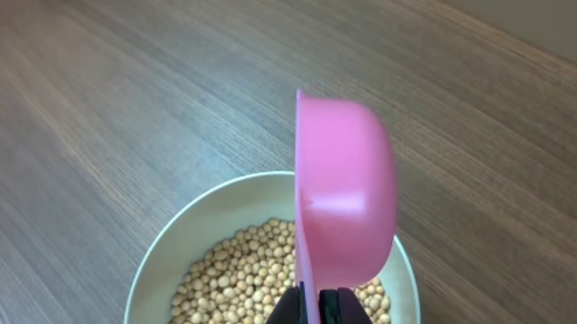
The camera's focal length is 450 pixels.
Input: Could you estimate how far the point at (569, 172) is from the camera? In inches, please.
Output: 13.8 in
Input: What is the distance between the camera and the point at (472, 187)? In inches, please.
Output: 14.2 in
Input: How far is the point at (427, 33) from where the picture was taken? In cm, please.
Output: 44.3 cm
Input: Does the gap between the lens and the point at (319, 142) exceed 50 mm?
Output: Yep
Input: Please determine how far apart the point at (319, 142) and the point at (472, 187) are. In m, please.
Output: 0.300 m
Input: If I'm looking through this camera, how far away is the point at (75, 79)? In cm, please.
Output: 50.7 cm
